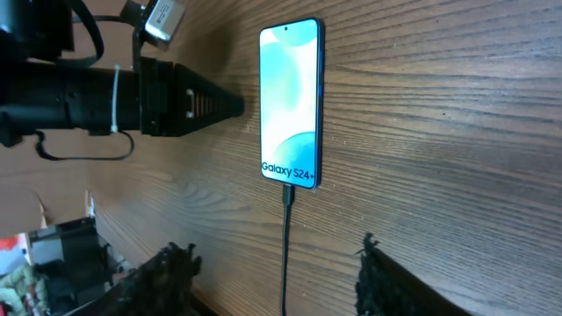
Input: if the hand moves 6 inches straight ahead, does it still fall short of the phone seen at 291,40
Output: yes
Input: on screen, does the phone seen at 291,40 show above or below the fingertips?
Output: In the picture, the phone seen at 291,40 is above the fingertips.
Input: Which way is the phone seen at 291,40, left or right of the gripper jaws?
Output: Right, judging by the image.
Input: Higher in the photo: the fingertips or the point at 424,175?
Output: In the photo, the point at 424,175 appears higher than the fingertips.
